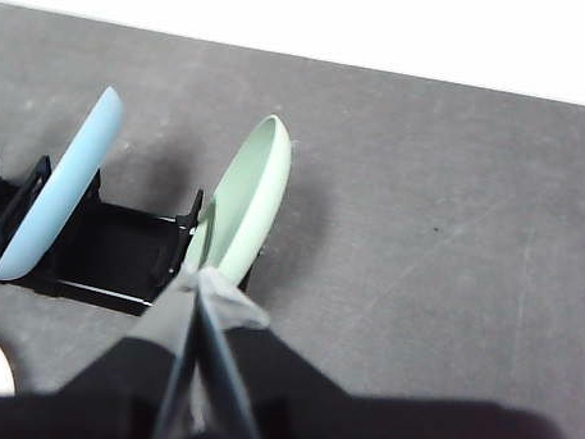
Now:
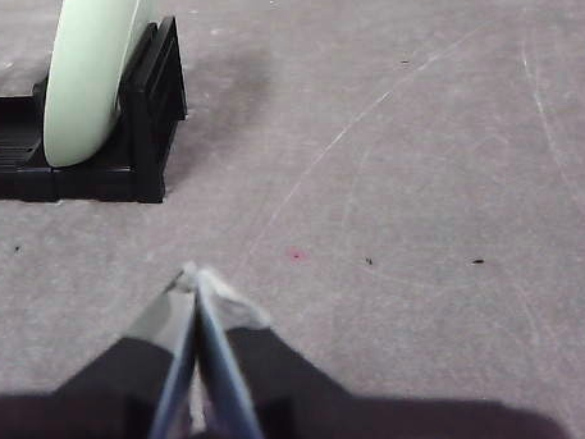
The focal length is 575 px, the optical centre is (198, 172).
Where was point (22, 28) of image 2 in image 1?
[134, 95]
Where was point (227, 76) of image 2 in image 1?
[296, 208]
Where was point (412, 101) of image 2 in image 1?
[430, 281]
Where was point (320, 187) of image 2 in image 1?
[347, 359]
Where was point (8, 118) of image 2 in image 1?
[130, 224]
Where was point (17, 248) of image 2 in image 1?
hidden
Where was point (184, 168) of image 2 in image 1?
hidden
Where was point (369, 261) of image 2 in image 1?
hidden
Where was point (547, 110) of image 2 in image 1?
[524, 319]
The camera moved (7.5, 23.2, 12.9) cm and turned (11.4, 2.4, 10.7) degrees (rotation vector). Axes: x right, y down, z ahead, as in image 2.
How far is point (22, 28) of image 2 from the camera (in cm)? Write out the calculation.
In image 1: (134, 95)
Lens distortion: small
Without the rotation = (134, 95) rotated by (-11.4, -2.4, -10.7) degrees = (107, 225)
Parallax in y = 225 − 28 = 197 px
Pixels from centre = 225 − 172 = 53 px
Depth = (focal length × move down − pixels from centre × move ahead) / parallax = (575 × 23.2 − 53 × 12.9) / 197 = (13340 − 683.7) / 197 = 12656.3 / 197 = 64.2 cm
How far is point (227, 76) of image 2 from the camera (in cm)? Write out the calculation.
In image 1: (296, 208)
Lens distortion: small
Without the rotation = (296, 208) rotated by (-11.4, -2.4, -10.7) degrees = (290, 307)
Parallax in y = 307 − 76 = 231 px
Pixels from centre = 307 − 172 = 135 px
Depth = (focal length × move down − pixels from centre × move ahead) / parallax = (575 × 23.2 − 135 × 12.9) / 231 = (13340 − 1741.5) / 231 = 11598.5 / 231 = 50.2 cm
